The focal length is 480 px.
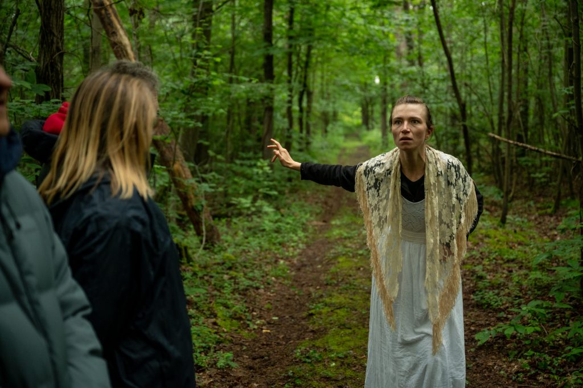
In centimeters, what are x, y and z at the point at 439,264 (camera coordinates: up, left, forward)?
(-50, -106, 344)

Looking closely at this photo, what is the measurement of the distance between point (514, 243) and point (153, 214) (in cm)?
798

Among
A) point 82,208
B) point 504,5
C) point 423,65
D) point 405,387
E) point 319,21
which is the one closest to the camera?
point 82,208

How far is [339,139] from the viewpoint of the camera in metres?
32.4

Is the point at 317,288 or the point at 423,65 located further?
the point at 423,65

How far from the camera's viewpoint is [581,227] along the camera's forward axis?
17.2ft

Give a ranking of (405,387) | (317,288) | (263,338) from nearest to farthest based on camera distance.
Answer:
(405,387), (263,338), (317,288)

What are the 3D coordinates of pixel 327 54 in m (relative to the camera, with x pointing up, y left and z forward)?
(5.47, -1.42, 18.98)

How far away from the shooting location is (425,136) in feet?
11.5

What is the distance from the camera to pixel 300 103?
681 inches

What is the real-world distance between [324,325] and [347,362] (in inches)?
39.7

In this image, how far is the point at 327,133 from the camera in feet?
96.0

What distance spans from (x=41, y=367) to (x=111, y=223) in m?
0.50

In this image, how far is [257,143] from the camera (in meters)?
16.1

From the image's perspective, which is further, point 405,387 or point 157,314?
point 405,387

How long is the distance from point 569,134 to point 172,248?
8.47m

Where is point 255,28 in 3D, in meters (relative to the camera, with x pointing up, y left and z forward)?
(5.00, 1.07, 14.54)

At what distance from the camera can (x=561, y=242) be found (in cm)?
528

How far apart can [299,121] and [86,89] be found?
55.4ft

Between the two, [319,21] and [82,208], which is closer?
[82,208]

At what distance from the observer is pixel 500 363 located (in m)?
4.81

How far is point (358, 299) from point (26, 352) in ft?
18.9

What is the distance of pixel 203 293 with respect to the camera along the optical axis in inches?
250
